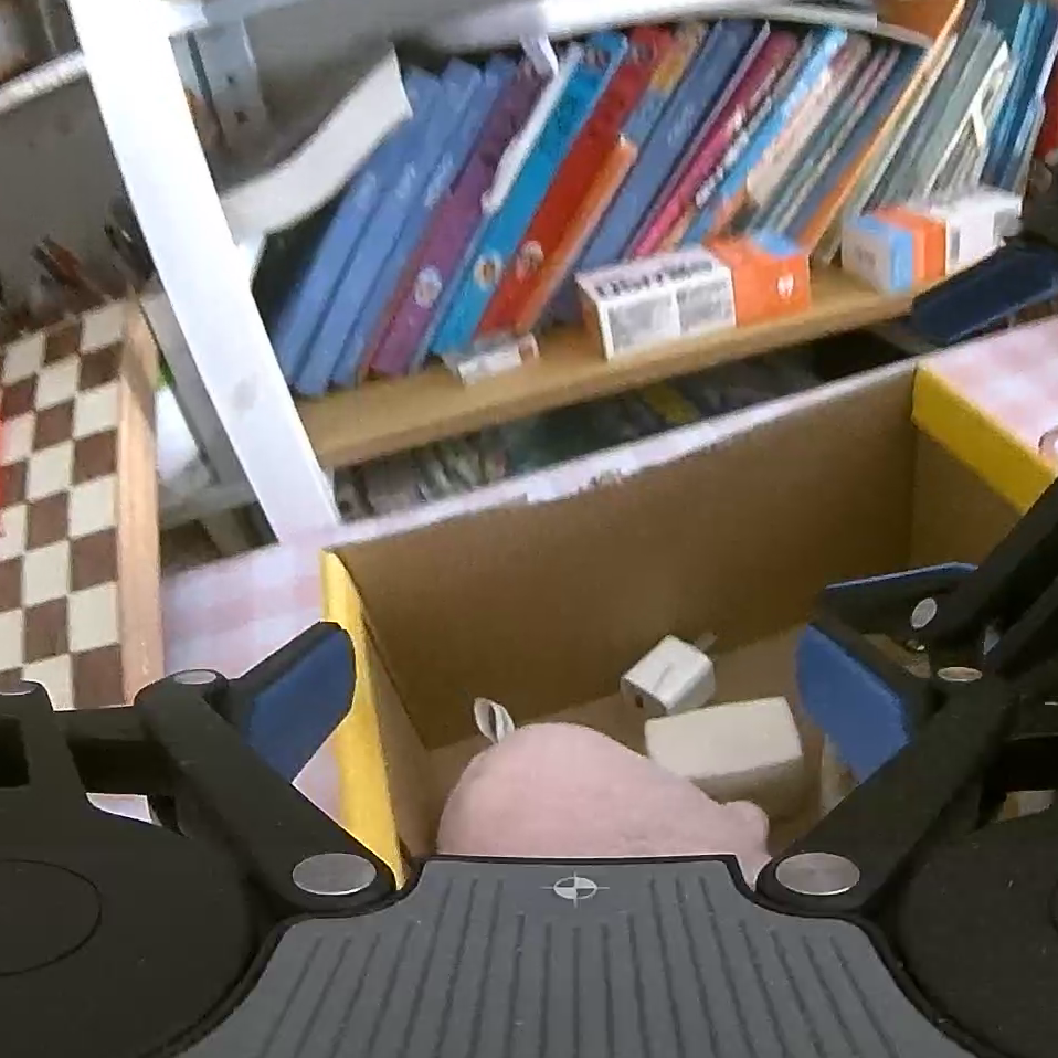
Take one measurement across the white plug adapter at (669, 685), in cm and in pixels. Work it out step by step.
Physical size ~ 3.4 cm
Edges: (643, 709), (704, 653)
Size in the image = sqrt((704 - 643)**2 + (709 - 653)**2) = 83 px
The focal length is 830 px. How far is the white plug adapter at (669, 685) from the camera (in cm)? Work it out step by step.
Distance from the camera = focal length * physical size / size in the image = 830 * 3.4 / 83 = 34.0 cm
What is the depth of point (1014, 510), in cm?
26.3
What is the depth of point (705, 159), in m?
0.521
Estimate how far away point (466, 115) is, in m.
0.478
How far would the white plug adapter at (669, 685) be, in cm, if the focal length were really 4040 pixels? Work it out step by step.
Distance from the camera = focal length * physical size / size in the image = 4040 * 3.4 / 83 = 165.5 cm
